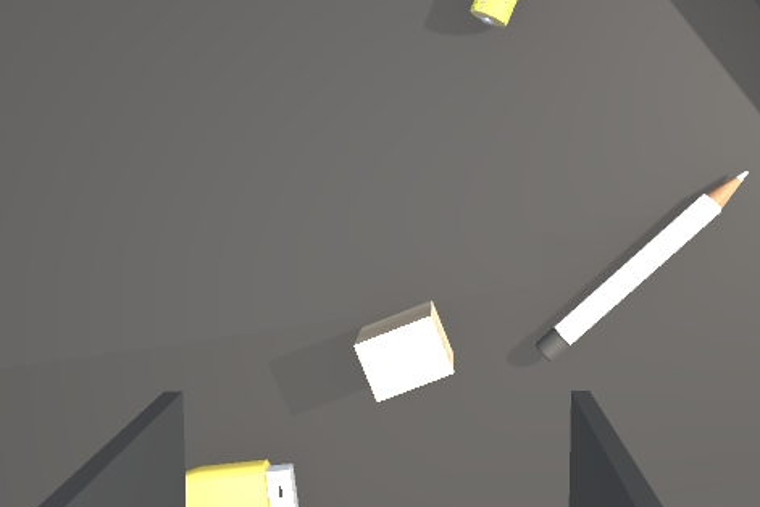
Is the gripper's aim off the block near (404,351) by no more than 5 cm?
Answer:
Yes
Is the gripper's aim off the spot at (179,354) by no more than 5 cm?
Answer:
No
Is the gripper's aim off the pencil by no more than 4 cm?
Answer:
No
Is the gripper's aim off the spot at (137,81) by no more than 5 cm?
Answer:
No
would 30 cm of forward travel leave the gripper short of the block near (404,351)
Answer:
No
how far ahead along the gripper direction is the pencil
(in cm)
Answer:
13.1 cm
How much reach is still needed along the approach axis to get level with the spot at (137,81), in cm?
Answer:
14.2 cm
